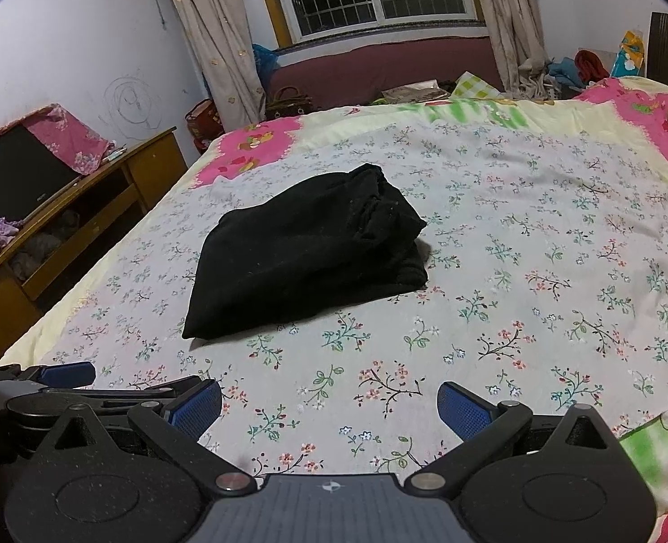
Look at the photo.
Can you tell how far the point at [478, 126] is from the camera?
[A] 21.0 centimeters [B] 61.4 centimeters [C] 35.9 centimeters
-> B
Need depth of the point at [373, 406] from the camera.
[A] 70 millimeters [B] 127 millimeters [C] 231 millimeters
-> C
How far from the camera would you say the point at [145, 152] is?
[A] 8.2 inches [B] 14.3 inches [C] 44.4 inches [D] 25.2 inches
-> C
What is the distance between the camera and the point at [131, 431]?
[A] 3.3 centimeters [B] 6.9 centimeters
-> B
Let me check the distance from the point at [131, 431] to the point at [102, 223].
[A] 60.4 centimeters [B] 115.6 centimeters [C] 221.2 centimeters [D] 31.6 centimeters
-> B
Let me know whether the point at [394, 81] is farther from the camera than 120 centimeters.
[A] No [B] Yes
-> B
